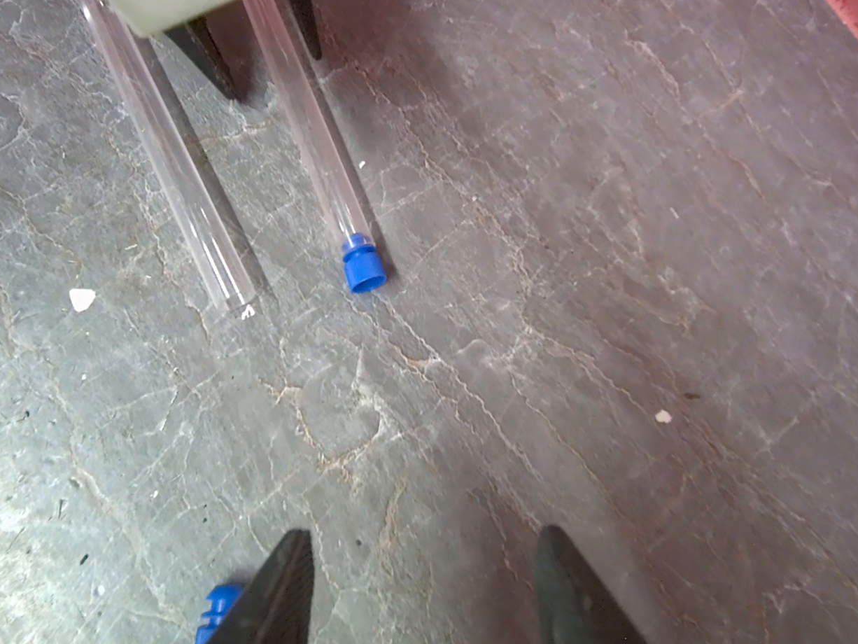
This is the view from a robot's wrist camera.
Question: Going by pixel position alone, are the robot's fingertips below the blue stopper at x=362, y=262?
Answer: Yes.

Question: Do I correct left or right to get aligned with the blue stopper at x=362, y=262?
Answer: Pretty sure it's left.

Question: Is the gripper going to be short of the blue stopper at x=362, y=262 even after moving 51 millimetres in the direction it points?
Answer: yes

